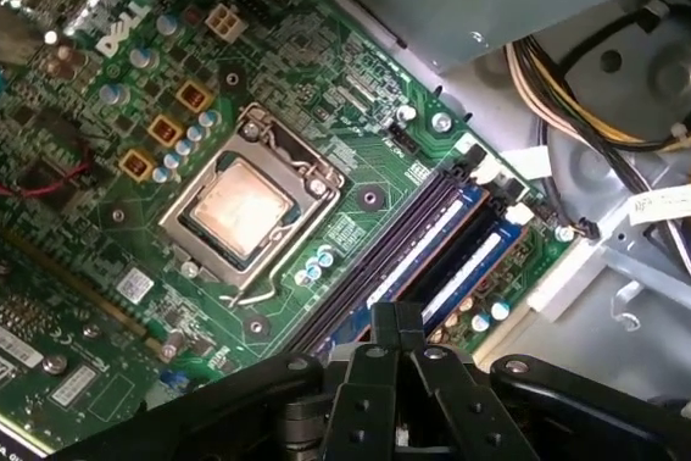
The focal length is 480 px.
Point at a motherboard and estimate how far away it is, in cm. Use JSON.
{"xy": [210, 173], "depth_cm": 19.6}
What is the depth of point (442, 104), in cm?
20.0
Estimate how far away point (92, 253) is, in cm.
20.3
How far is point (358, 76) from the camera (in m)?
0.20
